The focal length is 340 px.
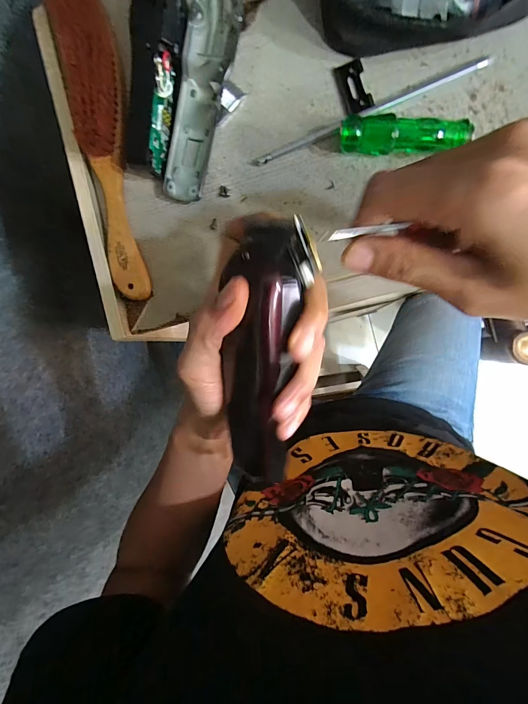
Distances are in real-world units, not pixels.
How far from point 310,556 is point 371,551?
1.68 inches

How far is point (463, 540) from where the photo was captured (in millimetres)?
223

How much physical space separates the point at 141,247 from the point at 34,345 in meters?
0.315

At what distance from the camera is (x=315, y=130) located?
0.277 meters

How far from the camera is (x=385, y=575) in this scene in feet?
0.701

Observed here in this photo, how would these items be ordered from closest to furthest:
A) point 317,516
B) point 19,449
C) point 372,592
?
point 372,592
point 317,516
point 19,449

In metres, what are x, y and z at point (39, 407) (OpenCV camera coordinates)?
(-0.320, 0.079, 0.482)

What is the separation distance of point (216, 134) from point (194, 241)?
0.298ft

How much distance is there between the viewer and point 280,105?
0.923 ft

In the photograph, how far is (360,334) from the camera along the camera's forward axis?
45.40 inches

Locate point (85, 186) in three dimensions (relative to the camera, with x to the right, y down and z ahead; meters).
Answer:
(-0.156, -0.145, 0.297)

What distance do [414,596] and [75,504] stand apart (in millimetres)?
486

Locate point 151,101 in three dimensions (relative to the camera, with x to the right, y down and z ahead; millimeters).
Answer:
(-86, -191, 259)

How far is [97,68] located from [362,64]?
208 mm

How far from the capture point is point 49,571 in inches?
17.12

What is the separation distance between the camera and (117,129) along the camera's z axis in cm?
28.8

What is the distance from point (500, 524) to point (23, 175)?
697 millimetres

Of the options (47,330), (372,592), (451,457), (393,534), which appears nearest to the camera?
(372,592)

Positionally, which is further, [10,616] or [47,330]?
[47,330]

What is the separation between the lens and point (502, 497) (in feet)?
0.941

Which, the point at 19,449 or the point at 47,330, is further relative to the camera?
the point at 47,330

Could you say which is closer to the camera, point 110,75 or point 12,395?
point 110,75

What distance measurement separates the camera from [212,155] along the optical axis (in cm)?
28.8
